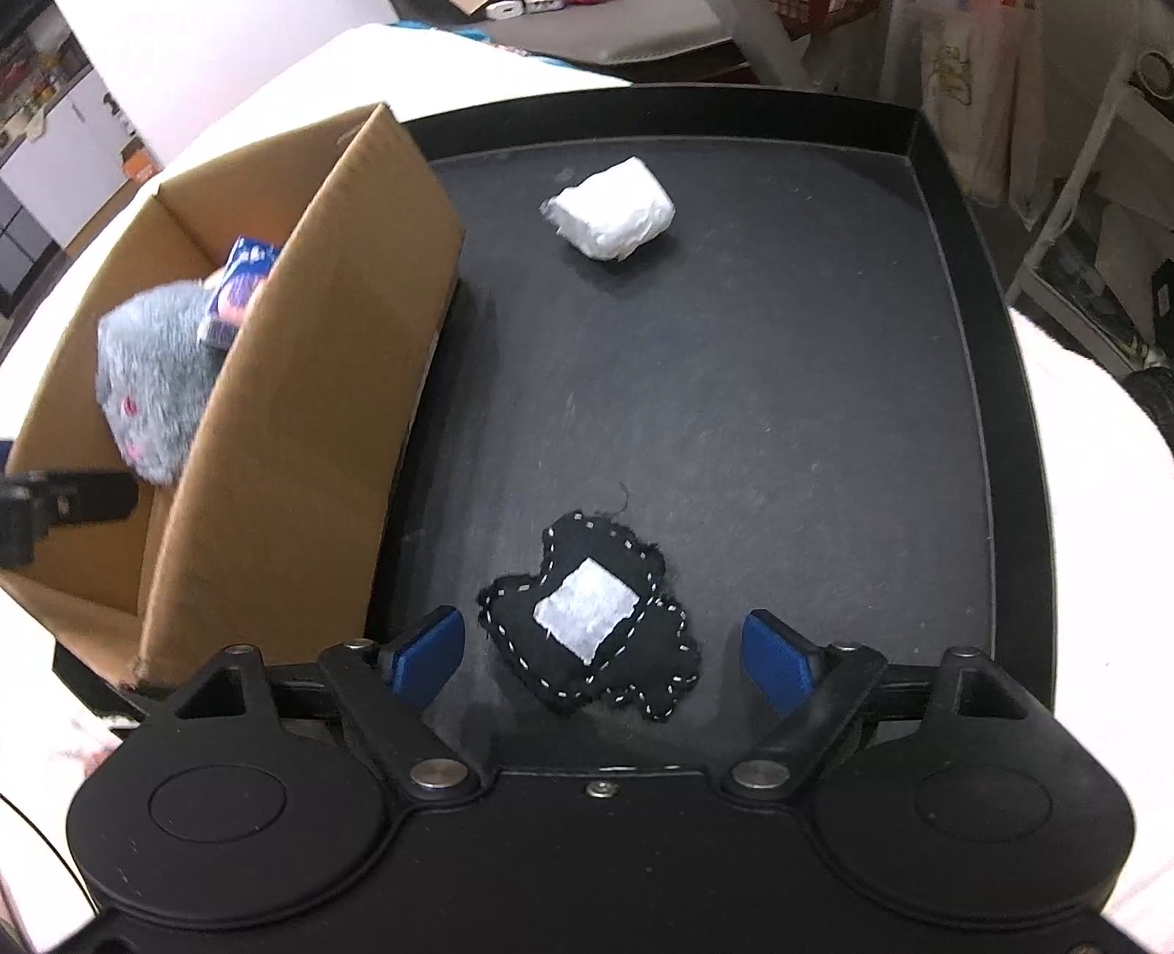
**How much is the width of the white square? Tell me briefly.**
That'd be about 25 millimetres.

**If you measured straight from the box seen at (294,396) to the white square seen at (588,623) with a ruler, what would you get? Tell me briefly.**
Roughly 105 millimetres.

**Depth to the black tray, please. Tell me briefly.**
It's 189 millimetres away.

